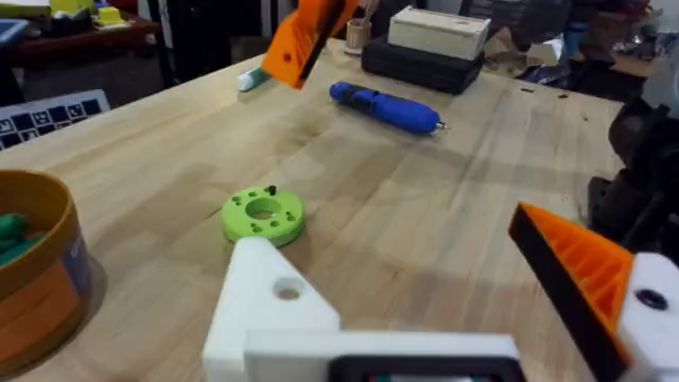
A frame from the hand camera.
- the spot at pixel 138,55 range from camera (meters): 3.427
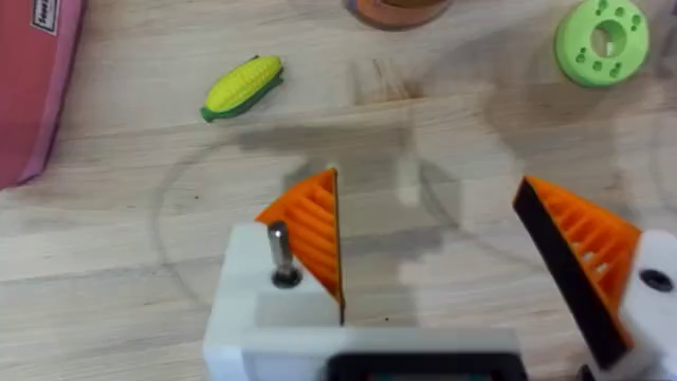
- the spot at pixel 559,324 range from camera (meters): 0.424
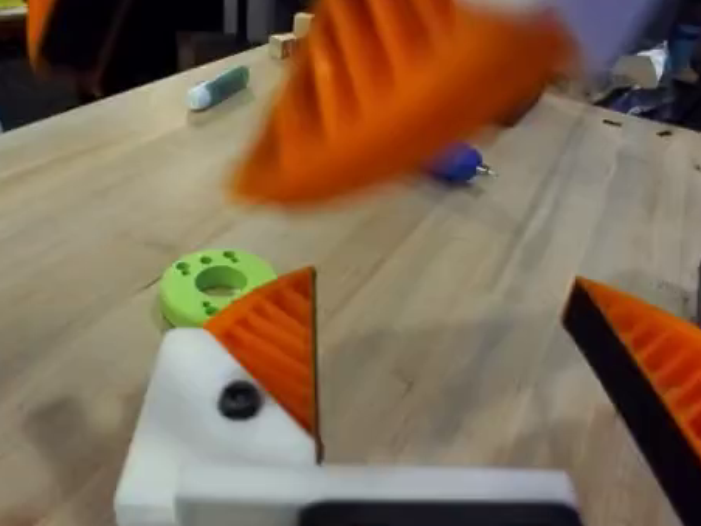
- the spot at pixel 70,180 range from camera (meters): 0.540
